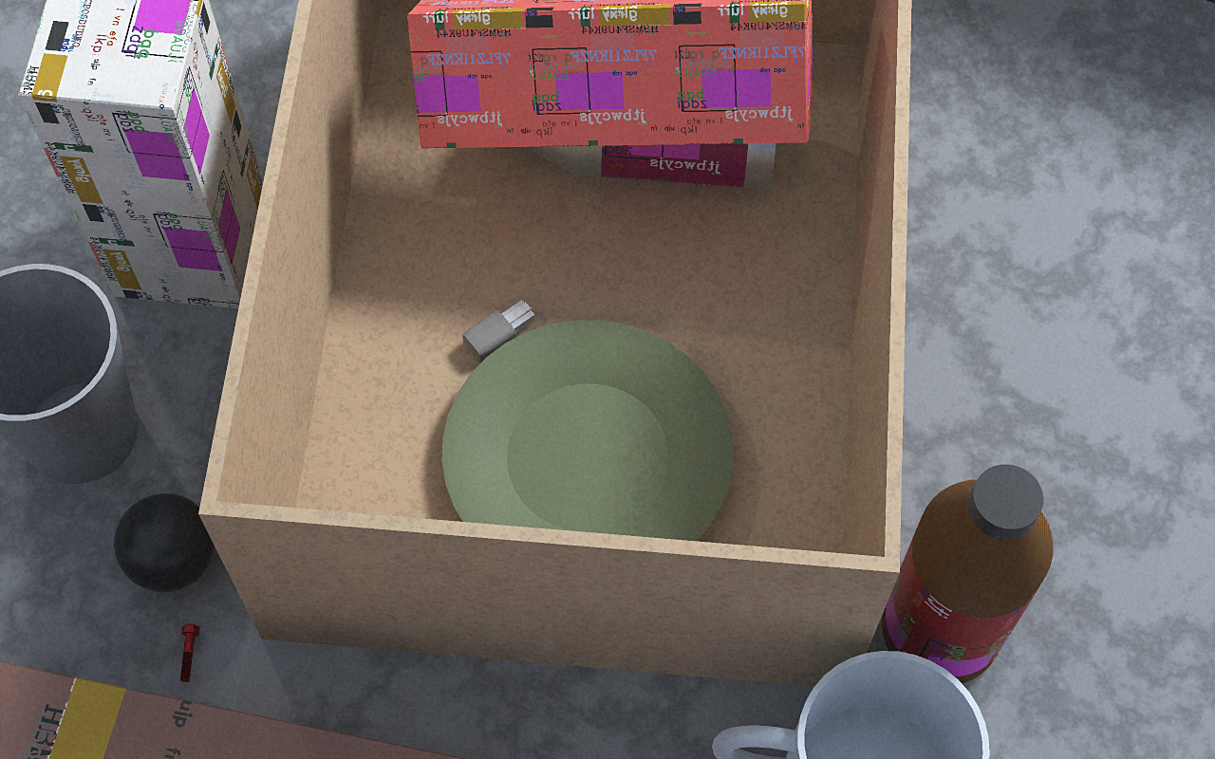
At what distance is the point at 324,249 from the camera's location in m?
1.017

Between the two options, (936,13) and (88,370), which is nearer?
(88,370)

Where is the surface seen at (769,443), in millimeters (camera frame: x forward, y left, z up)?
(1013, -86, -34)

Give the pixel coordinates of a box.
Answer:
(147,144)

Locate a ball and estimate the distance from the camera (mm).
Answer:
(163, 543), 938 mm

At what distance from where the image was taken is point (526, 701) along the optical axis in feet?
3.127

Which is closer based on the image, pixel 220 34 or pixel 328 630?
pixel 328 630

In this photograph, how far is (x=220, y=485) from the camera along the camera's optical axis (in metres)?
0.823

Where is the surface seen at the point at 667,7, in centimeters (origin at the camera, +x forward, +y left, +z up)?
(94.4, -3.0, 18.5)

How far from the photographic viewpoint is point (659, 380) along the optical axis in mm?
1017

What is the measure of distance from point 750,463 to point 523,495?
122mm

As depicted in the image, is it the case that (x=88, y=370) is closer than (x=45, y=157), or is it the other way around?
(x=88, y=370)

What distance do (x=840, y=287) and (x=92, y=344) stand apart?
0.404 meters

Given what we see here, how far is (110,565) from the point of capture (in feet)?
3.227

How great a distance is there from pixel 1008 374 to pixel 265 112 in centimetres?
45.1

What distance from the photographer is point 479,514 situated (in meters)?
0.980

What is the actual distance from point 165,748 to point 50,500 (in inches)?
7.01

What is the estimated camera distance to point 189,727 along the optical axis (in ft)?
2.928

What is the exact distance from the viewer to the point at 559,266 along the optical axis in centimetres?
106.0
